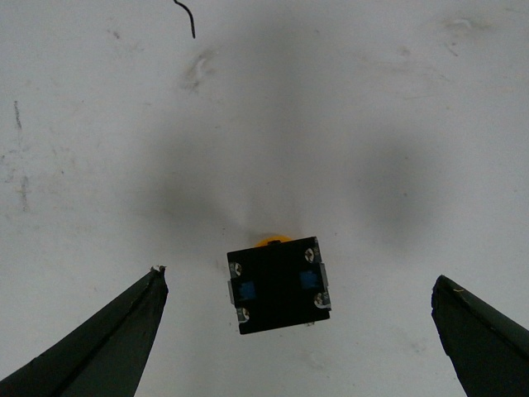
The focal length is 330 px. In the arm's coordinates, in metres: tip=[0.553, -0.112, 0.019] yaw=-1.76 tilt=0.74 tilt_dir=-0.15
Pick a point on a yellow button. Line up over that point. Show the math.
Yellow button: at (278, 284)
Spot straight below the gripper: (290, 273)
Error right in the image ≈ -0.004 m
Error up in the image ≈ -0.004 m
Image right, in the arm's axes = (cos(yaw), sin(yaw)) = (cos(-1.76), sin(-1.76)) = (-0.188, -0.982)
Image up, in the arm's axes = (-sin(yaw), cos(yaw)) = (0.982, -0.188)
Move = error right · image right + error up · image up = -0.004 · (-0.188, -0.982) + (-0.004) · (0.982, -0.188) = (-0.003, 0.005) m
Goal = tip + move = (0.553, -0.112) + (-0.003, 0.005) = (0.550, -0.107) m
Distance to move = √((-0.003)² + 0.005²) = 0.006 m
Lined up to begin with (within 0.02 m)? 0.006 < 0.02, so yes
